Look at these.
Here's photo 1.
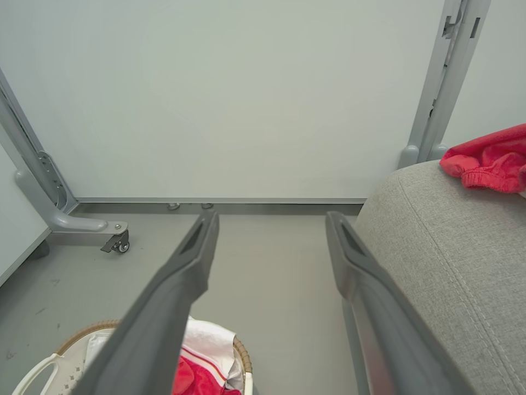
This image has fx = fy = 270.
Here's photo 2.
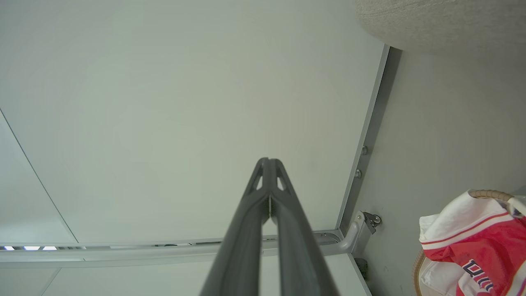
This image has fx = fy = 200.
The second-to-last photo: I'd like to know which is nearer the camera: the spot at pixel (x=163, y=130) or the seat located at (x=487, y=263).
seat located at (x=487, y=263)
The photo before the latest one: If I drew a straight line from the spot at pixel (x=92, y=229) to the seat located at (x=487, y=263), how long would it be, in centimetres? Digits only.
81
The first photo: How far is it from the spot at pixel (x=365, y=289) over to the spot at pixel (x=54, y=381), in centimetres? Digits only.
50
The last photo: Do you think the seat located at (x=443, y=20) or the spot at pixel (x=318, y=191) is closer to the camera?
seat located at (x=443, y=20)
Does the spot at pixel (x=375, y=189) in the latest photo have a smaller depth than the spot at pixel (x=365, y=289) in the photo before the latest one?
nope
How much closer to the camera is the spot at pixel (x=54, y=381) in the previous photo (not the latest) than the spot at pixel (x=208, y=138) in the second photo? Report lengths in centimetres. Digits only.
31
